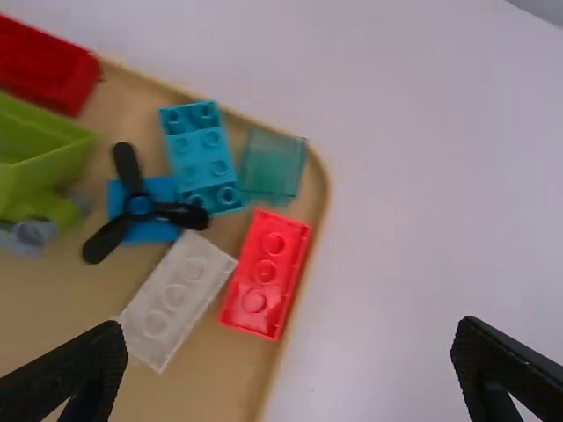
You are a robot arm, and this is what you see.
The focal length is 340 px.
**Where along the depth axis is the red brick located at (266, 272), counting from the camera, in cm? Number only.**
18.6

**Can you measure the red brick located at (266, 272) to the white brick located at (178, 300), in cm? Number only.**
4.7

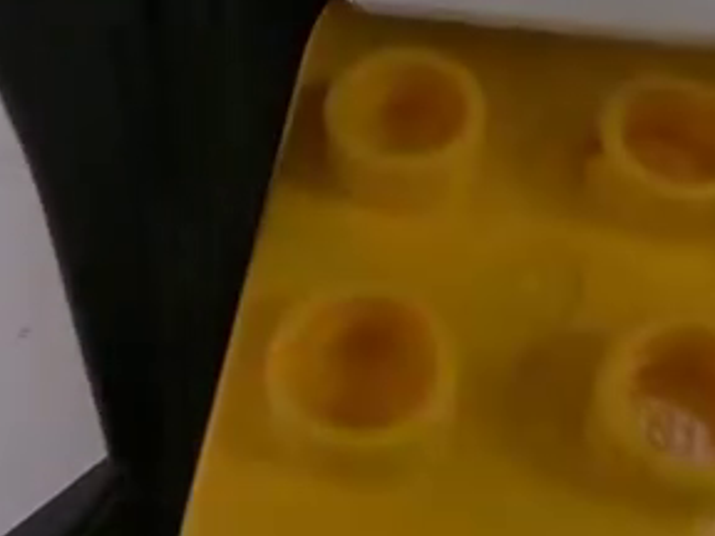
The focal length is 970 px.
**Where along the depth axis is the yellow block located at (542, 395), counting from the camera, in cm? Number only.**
5.4

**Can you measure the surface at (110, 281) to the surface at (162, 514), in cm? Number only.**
2.0

